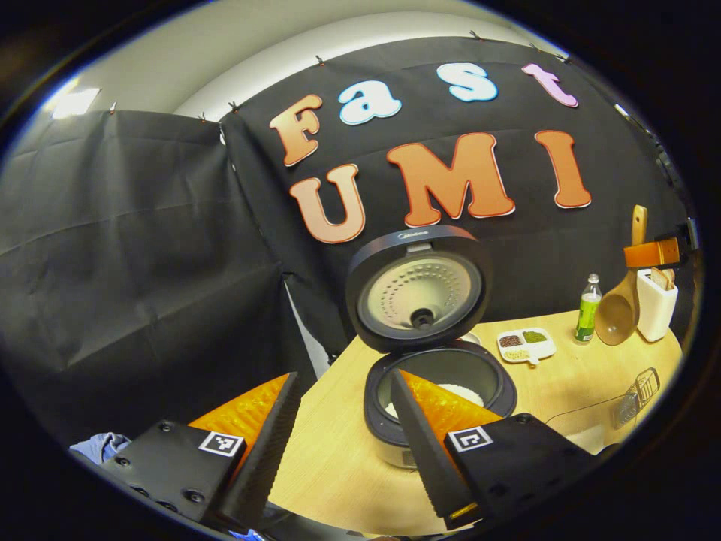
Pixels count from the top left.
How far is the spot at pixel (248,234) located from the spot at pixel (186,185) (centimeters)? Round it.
40 cm
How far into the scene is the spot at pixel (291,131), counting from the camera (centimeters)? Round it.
84 cm
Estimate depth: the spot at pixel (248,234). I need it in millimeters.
1020 mm
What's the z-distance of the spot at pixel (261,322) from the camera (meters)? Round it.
1.00 m
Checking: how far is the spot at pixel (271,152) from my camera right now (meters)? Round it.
0.93 m
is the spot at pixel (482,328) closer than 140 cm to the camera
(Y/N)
Y
